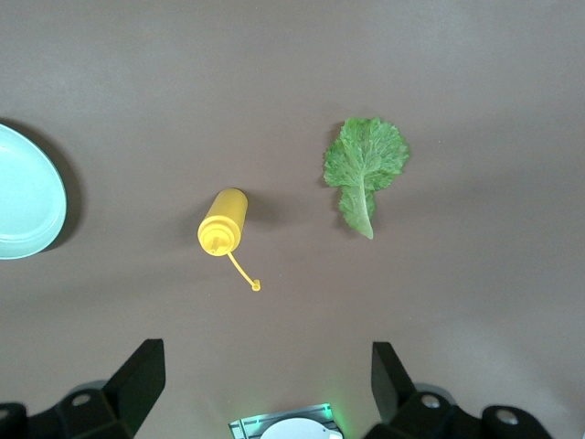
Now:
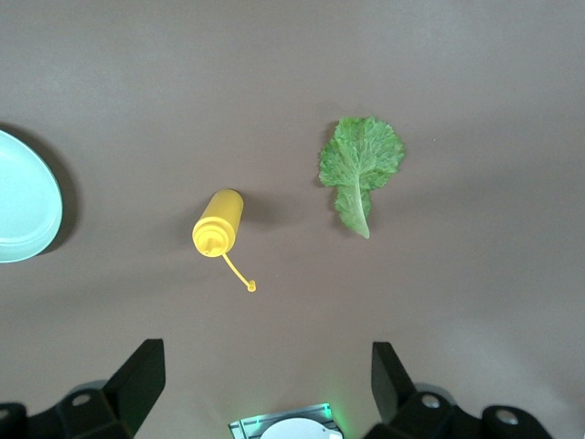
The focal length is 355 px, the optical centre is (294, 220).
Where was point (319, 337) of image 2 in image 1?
[321, 337]
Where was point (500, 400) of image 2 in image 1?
[500, 400]
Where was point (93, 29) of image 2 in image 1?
[100, 26]
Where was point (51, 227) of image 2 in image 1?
[55, 224]
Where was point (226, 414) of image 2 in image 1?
[226, 414]
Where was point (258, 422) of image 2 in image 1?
[258, 421]
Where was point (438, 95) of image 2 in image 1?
[443, 97]
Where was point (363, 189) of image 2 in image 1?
[367, 190]
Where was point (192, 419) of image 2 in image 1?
[192, 418]
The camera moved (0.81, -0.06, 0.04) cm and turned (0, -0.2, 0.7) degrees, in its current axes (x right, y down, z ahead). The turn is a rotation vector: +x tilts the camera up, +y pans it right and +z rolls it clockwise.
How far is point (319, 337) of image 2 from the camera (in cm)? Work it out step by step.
In image 1: (321, 337)
Lens distortion: small
Without the rotation = (321, 337) rotated by (0, 0.2, -0.7) degrees = (324, 337)
Parallax in x = 324 - 319 = 5 px, too small to triangulate
Depth: about 62.0 cm
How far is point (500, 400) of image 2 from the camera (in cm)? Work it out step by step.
In image 1: (500, 400)
Lens distortion: small
Without the rotation = (500, 400) rotated by (0, 0.2, -0.7) degrees = (504, 398)
Parallax in x = 504 - 500 = 4 px, too small to triangulate
Depth: about 69.9 cm
